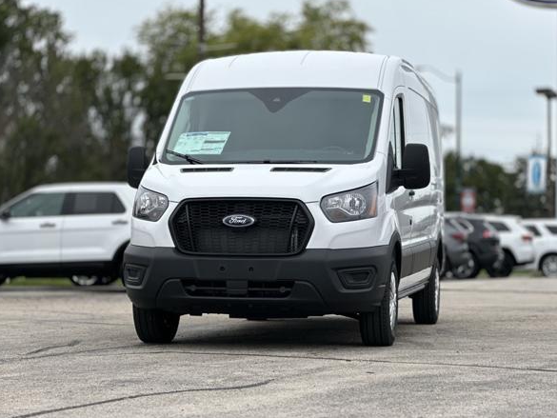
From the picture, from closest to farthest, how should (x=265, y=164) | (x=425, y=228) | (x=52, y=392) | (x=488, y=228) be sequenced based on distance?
(x=52, y=392), (x=265, y=164), (x=425, y=228), (x=488, y=228)

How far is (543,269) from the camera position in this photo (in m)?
36.9

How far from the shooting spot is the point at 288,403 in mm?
8259

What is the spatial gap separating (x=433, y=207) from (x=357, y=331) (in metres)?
1.91

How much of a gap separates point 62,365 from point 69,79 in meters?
41.6

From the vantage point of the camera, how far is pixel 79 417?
7764mm

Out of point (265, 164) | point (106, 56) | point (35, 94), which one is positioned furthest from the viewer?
point (106, 56)

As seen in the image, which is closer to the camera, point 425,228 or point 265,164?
point 265,164

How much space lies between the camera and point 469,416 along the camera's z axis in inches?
308

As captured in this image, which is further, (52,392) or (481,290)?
(481,290)

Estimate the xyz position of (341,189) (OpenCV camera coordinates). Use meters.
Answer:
(0.49, -0.16, 11.07)

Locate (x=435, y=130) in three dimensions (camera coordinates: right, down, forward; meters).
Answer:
(1.76, -0.87, 15.86)

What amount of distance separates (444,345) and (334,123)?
81.8 inches

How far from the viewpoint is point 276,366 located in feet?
33.1

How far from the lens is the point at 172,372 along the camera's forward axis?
9708mm

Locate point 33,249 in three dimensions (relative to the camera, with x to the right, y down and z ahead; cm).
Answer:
(-387, 65, 2241)

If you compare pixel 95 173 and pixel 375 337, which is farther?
pixel 95 173

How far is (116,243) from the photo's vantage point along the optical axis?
22137 millimetres

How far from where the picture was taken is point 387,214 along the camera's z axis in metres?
11.4

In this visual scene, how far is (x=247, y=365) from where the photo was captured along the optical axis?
401 inches

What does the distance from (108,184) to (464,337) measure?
1148cm

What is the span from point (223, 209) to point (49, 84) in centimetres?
3912

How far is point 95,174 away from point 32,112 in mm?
3867
